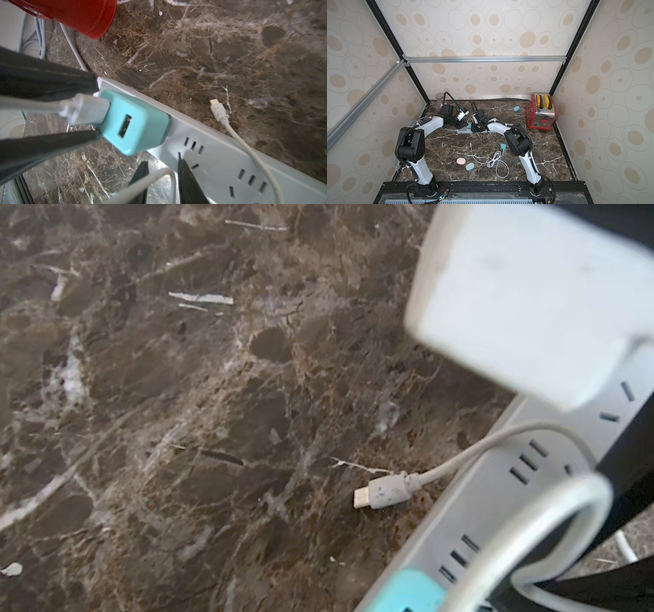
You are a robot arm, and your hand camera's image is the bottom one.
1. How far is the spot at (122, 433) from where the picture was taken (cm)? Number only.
19.0
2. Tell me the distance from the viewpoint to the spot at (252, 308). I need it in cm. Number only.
21.5
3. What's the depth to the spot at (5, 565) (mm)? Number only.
170
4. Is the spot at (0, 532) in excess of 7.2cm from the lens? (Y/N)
Y
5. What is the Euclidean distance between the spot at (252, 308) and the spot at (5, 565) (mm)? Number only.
129
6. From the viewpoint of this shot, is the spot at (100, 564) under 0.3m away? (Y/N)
Y
